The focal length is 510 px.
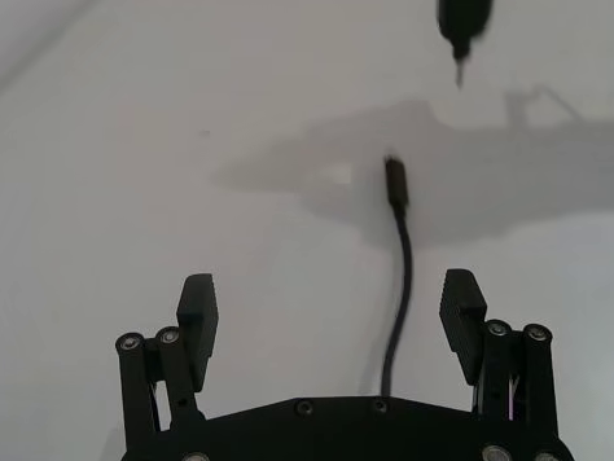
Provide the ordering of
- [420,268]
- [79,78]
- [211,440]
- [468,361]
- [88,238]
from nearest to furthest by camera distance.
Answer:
[211,440], [468,361], [420,268], [88,238], [79,78]

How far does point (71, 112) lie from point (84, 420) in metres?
0.24

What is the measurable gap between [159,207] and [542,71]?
0.26 meters

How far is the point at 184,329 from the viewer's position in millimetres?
157

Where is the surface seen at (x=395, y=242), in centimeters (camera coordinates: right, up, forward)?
(4.9, -0.7, 28.2)

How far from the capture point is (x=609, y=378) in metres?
0.22

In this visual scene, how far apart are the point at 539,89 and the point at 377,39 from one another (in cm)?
12.1

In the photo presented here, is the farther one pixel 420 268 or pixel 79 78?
pixel 79 78

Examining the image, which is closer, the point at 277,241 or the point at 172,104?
the point at 277,241

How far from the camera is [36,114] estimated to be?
1.333 ft

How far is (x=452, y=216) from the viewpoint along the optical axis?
0.28 metres

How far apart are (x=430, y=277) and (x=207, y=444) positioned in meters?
0.18

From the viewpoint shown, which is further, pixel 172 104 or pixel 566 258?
pixel 172 104

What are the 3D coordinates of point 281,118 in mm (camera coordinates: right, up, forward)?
(-17, 76, 351)

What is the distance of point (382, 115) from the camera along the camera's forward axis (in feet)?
1.09

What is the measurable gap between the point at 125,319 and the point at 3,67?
286 millimetres

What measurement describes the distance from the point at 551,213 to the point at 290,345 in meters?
0.15

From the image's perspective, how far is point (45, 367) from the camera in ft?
0.94

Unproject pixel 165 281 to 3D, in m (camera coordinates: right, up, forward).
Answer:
(-0.083, -0.030, 0.298)

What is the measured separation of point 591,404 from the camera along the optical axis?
218 millimetres

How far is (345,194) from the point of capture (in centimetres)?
30.6

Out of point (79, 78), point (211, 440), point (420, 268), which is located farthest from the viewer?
point (79, 78)

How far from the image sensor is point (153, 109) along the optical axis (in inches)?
15.15
